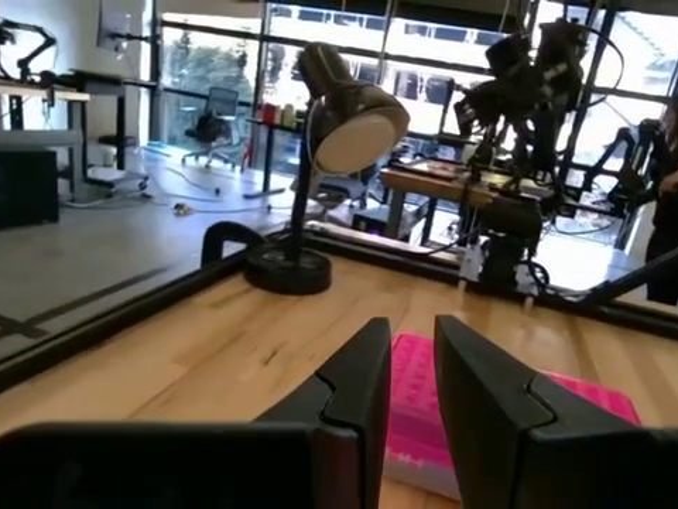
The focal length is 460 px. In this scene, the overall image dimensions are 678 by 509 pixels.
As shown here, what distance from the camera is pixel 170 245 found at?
126.73 inches

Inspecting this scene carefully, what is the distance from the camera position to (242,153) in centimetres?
506.0

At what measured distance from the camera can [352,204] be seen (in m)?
3.583

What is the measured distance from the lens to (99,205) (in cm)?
375.8

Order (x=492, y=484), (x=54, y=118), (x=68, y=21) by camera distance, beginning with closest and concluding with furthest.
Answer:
(x=492, y=484) < (x=54, y=118) < (x=68, y=21)

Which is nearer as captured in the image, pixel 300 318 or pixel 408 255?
pixel 300 318

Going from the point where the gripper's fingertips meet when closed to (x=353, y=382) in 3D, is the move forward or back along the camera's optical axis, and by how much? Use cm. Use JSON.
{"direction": "back", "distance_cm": 3.7}

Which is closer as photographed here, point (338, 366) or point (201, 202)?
point (338, 366)

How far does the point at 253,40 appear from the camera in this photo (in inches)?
188.27

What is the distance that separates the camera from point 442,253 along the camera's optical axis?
0.879 metres

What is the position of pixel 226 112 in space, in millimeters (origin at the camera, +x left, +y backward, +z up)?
(1194, -5003, 1518)

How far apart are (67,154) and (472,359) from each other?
4.270 m

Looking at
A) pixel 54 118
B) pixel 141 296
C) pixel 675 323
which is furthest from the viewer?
pixel 54 118

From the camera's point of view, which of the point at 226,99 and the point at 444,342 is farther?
the point at 226,99

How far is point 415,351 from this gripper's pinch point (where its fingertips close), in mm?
295

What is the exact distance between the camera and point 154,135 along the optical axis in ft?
17.037

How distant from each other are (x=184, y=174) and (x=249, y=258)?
4607 mm

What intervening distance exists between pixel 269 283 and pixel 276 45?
4682mm

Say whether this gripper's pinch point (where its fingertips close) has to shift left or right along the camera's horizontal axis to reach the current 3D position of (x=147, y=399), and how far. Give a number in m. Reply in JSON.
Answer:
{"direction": "left", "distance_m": 0.173}

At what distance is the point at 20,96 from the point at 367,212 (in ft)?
8.371

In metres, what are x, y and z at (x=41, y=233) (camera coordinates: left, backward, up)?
(1.911, -3.076, 0.130)

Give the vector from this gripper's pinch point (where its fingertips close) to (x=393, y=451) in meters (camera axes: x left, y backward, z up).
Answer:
(-0.019, -0.199, -0.114)

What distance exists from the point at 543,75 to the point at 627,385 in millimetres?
397

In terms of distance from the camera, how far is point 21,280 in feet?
7.899

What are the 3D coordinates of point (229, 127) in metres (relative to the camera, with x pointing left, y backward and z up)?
(1.172, -5.038, 1.361)

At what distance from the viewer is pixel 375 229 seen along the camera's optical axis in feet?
8.927

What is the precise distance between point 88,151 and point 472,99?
14.141 feet
